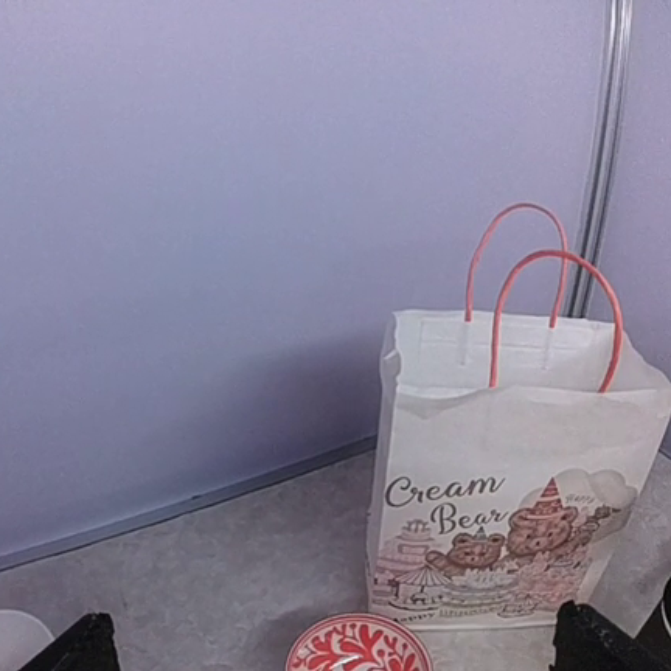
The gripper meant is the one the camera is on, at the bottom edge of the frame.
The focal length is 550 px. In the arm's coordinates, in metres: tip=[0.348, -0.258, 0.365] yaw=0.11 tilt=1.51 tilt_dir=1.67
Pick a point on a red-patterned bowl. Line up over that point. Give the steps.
Red-patterned bowl: pixel (356, 667)
Spot straight below the gripper: below the image
Gap right in the image ≈ 0.033 m
Gap up in the image ≈ 0.186 m
Image right, in the arm's axes = (cos(yaw), sin(yaw)) = (cos(0.11), sin(0.11)) = (0.994, 0.110)
Image up, in the arm's axes = (-sin(yaw), cos(yaw)) = (-0.110, 0.994)
Move = gap right × image right + gap up × image up = 0.033 × (0.994, 0.110) + 0.186 × (-0.110, 0.994) = (0.012, 0.189) m
Target = tip + move = (0.348, -0.258) + (0.012, 0.189) = (0.360, -0.069) m
Length of the move = √(0.012² + 0.189²) = 0.189 m
Already lined up (within 0.02 m)? 0.189 ≥ 0.02, so no
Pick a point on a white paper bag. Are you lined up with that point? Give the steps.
White paper bag: pixel (511, 466)
Spot straight below the gripper: below the image
Gap right in the image ≈ 0.131 m
Gap up in the image ≈ 0.225 m
Image right, in the arm's axes = (cos(yaw), sin(yaw)) = (cos(0.11), sin(0.11)) = (0.994, 0.110)
Image up, in the arm's axes = (-sin(yaw), cos(yaw)) = (-0.110, 0.994)
Move = gap right × image right + gap up × image up = 0.131 × (0.994, 0.110) + 0.225 × (-0.110, 0.994) = (0.105, 0.238) m
Target = tip + move = (0.348, -0.258) + (0.105, 0.238) = (0.453, -0.020) m
Length of the move = √(0.105² + 0.238²) = 0.260 m
Lined up (within 0.02 m)? 0.260 ≥ 0.02, so no
